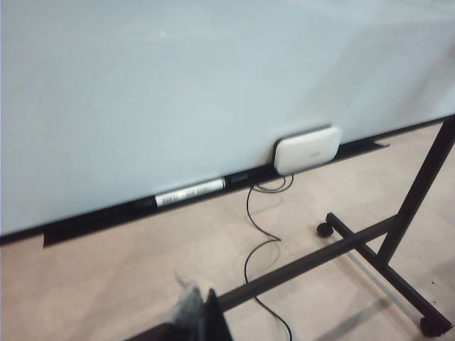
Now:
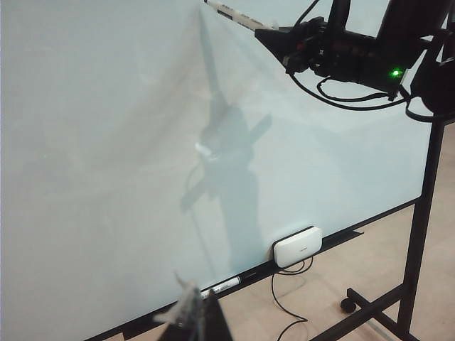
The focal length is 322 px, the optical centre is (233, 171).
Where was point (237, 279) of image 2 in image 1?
[222, 183]
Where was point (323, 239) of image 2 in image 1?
[340, 146]
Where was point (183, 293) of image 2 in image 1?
[142, 190]
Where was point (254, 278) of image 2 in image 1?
[244, 183]
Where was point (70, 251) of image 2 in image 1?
out of view
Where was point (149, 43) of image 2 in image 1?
out of view
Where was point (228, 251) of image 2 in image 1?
[214, 141]
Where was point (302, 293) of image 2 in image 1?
[278, 213]
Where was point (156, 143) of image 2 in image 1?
out of view
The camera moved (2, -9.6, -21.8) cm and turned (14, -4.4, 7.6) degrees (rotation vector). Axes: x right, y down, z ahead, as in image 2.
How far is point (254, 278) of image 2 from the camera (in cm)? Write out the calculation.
Same point in image 1: (244, 183)
Lens distortion: small
Without the rotation = (244, 183) rotated by (-14, 4.4, -7.6) degrees = (277, 261)
Disparity in x = 277 - 254 = 23 px
Pixels from centre = 277 - 233 = 44 px
Depth = (focal length * move right - pixels from centre * move ahead) / disparity = (322 * 2 - 44 * (-21.8)) / 23 = (644 - (-959.2)) / 23 = 1603.2 / 23 = 69.7 cm
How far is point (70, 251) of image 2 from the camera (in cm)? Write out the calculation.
Same point in image 1: out of view, so can't triangulate
Depth by eye: about 51.8 cm
